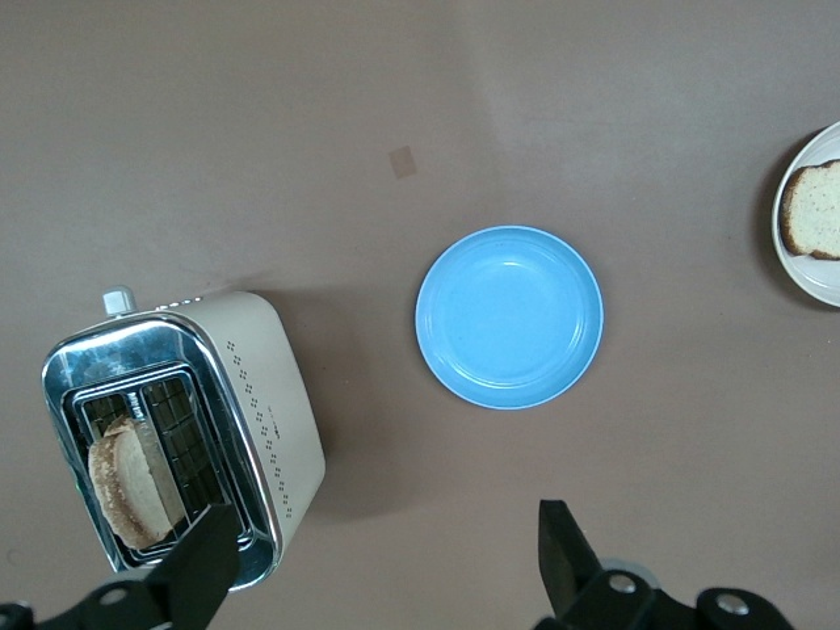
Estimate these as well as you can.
(1) Can you tell whether the blue plate is broader than 30 centimeters? Yes or no?
Solution: no
(2) Estimate depth: the blue plate.
Solution: around 55.9 centimeters
(3) What's the camera's distance to the slice?
Solution: around 52.1 centimeters
